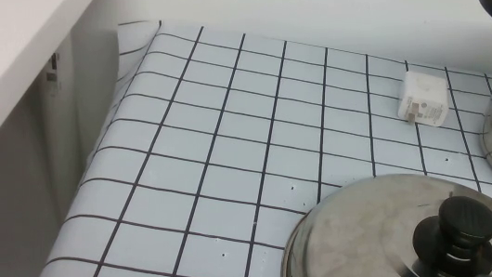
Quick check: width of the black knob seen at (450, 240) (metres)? 0.048 m
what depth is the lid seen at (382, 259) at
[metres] 0.363 m
